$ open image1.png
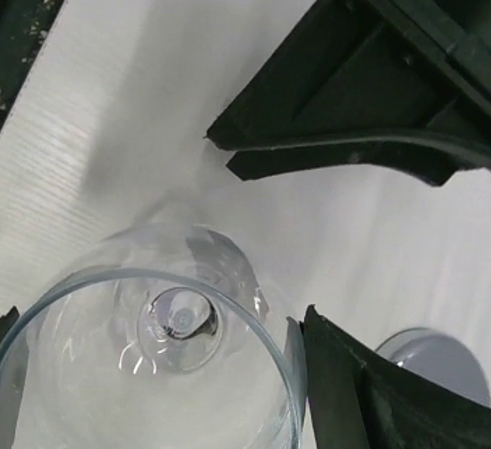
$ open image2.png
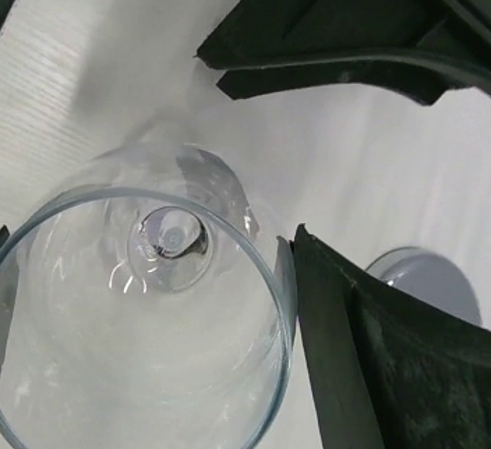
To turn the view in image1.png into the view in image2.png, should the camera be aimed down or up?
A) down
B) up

A)

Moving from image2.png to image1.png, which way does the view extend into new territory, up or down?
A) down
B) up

B)

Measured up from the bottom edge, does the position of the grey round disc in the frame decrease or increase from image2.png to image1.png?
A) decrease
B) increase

A)

